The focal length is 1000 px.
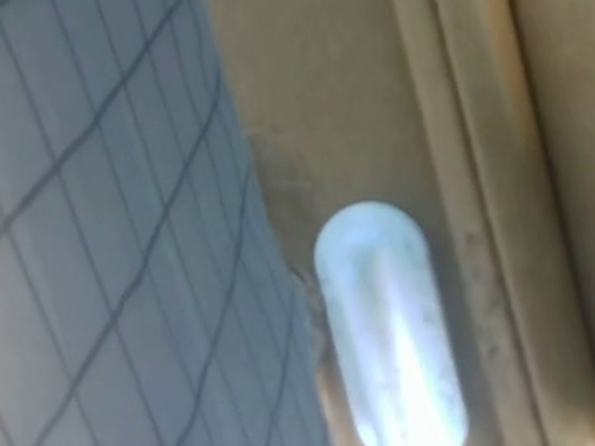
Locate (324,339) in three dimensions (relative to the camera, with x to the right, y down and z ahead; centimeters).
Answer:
(0.4, 1.7, 14.5)

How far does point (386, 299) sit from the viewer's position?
136 mm

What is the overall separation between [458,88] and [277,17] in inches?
1.01

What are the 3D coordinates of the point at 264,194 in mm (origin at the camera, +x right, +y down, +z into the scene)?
(-5, -4, 142)

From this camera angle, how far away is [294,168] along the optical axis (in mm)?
139

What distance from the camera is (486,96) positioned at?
0.409 feet

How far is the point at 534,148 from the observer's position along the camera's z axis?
0.415 ft

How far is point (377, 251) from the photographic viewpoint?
13.5 centimetres

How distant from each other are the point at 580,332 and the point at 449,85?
1.47 inches

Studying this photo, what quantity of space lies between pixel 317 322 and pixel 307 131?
0.028 m

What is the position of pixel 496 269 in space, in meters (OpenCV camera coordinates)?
(0.026, 0.006, 0.132)

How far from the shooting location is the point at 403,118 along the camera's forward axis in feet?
0.428

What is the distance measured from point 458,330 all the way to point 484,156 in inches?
1.01

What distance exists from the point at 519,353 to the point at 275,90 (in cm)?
4.8

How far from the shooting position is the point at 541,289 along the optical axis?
0.429 ft

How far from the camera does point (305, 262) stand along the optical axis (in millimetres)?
143

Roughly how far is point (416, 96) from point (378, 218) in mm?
18

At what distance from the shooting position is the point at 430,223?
0.441ft
